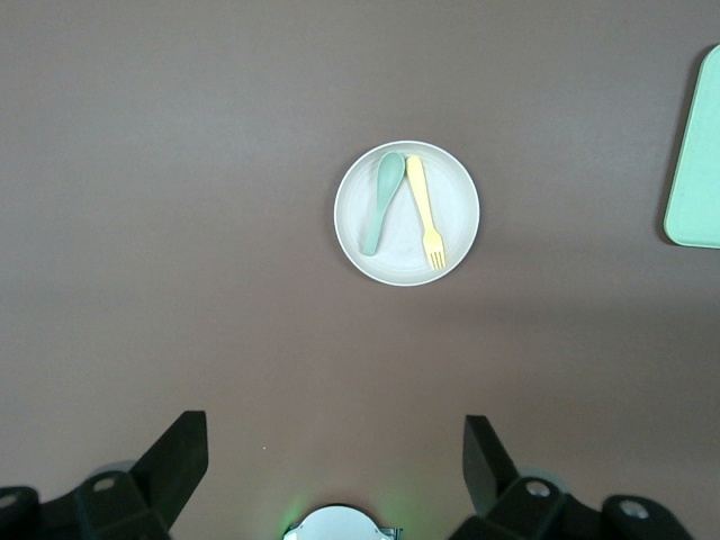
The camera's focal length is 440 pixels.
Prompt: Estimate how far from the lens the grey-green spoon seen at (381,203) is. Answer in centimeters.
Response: 60.9 cm

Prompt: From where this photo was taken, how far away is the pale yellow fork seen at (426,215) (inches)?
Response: 24.2 in

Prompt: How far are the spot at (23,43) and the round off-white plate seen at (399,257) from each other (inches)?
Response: 23.3 in

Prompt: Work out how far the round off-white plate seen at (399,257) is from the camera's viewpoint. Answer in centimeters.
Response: 63.5 cm

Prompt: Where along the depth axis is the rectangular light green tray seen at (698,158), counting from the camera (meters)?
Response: 0.592 m

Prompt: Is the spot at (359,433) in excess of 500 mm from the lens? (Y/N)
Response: Y

